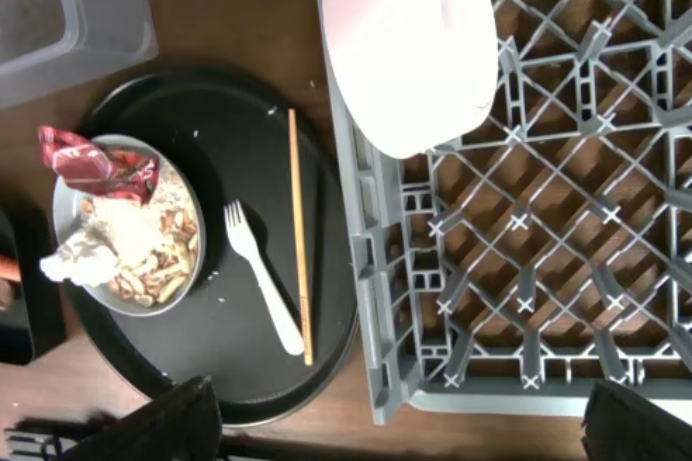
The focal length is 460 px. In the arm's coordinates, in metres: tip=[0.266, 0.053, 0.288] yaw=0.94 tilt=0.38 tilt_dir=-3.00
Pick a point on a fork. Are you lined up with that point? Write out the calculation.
Fork: pixel (239, 232)
Spot straight below the gripper: (500, 225)
Offset right in the picture: about -0.245 m
Offset up in the picture: about -0.015 m
Picture right, in the arm's axes = (cos(yaw), sin(yaw)) = (cos(0.94), sin(0.94)) = (0.590, 0.808)
Picture up, in the arm's axes = (-sin(yaw), cos(yaw)) = (-0.808, 0.590)
Move = offset right * picture right + offset up * picture up = -0.245 * (0.590, 0.808) + (-0.015) * (-0.808, 0.590) = (-0.132, -0.207) m
Goal = tip + move = (0.266, 0.053) + (-0.132, -0.207) = (0.134, -0.154) m
Length of the move = sqrt((-0.132)^2 + (-0.207)^2) = 0.246 m
Lined up (within 0.02 m)? 0.246 >= 0.02, so no
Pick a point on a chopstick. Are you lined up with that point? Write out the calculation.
Chopstick: pixel (291, 115)
Spot straight below the gripper: (500, 225)
Offset right in the picture: about -0.180 m
Offset up in the picture: about 0.091 m
Picture right, in the arm's axes = (cos(yaw), sin(yaw)) = (cos(0.94), sin(0.94)) = (0.590, 0.808)
Picture up, in the arm's axes = (-sin(yaw), cos(yaw)) = (-0.808, 0.590)
Move = offset right * picture right + offset up * picture up = -0.180 * (0.590, 0.808) + 0.091 * (-0.808, 0.590) = (-0.180, -0.092) m
Goal = tip + move = (0.266, 0.053) + (-0.180, -0.092) = (0.086, -0.039) m
Length of the move = sqrt((-0.180)^2 + (-0.092)^2) = 0.202 m
Lined up (within 0.02 m)? 0.202 >= 0.02, so no
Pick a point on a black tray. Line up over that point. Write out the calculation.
Black tray: pixel (207, 115)
Spot straight below the gripper: (500, 225)
Offset right in the picture: about -0.277 m
Offset up in the picture: about 0.095 m
Picture right, in the arm's axes = (cos(yaw), sin(yaw)) = (cos(0.94), sin(0.94)) = (0.590, 0.808)
Picture up, in the arm's axes = (-sin(yaw), cos(yaw)) = (-0.808, 0.590)
Move = offset right * picture right + offset up * picture up = -0.277 * (0.590, 0.808) + 0.095 * (-0.808, 0.590) = (-0.240, -0.168) m
Goal = tip + move = (0.266, 0.053) + (-0.240, -0.168) = (0.026, -0.115) m
Length of the move = sqrt((-0.240)^2 + (-0.168)^2) = 0.293 m
Lined up before the move (within 0.02 m)? 0.293 >= 0.02, so no
